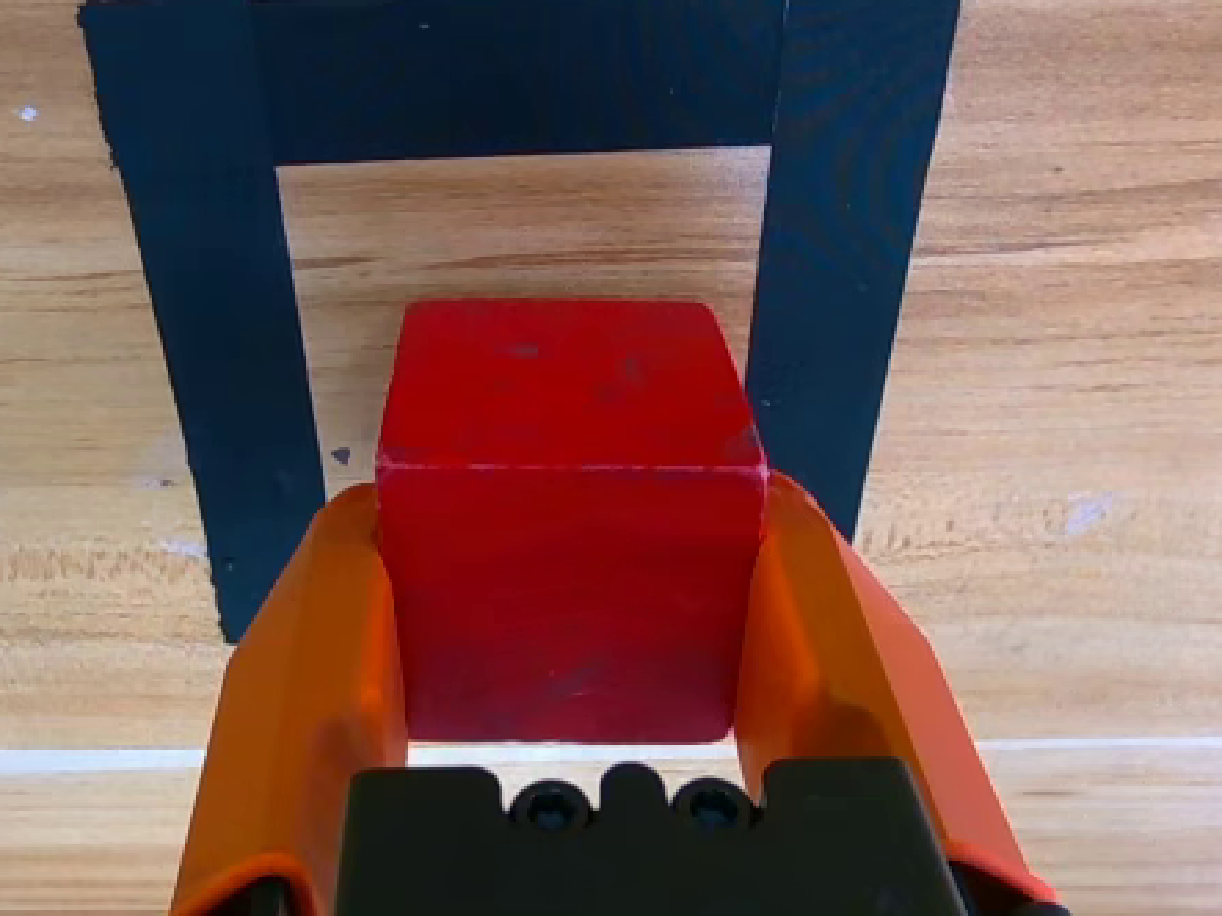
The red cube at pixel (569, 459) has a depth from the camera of 109 mm.
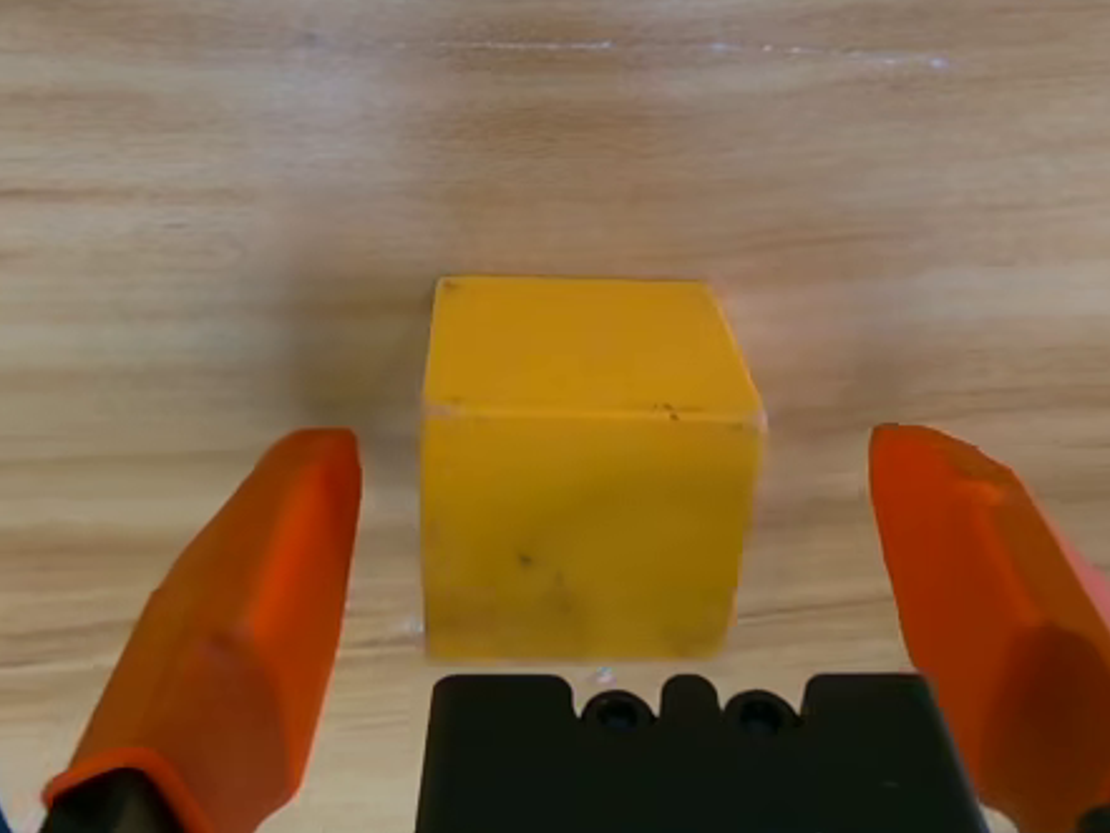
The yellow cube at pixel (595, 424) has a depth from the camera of 114 mm.
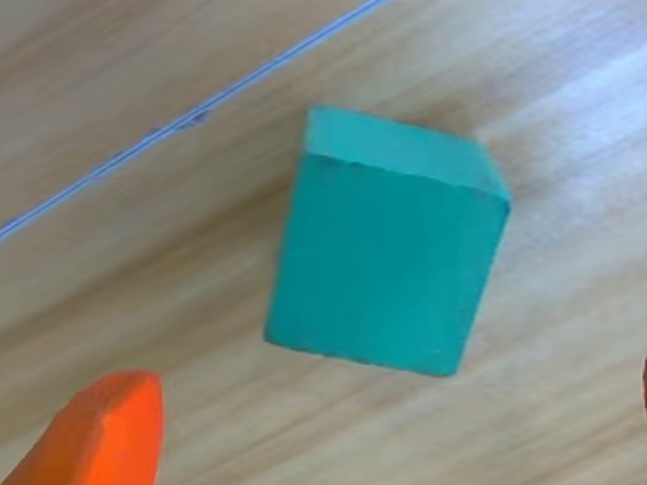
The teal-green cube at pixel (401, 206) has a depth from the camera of 150 mm.
